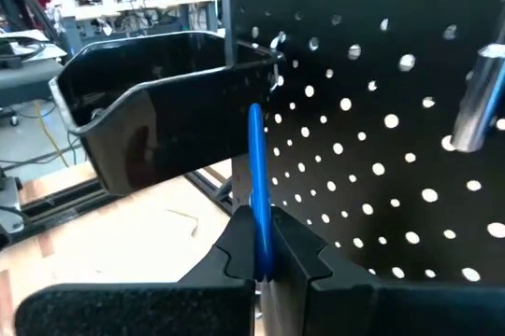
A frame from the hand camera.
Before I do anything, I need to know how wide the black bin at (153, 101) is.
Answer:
Around 4.2 in.
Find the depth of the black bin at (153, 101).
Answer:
Around 5.1 in.
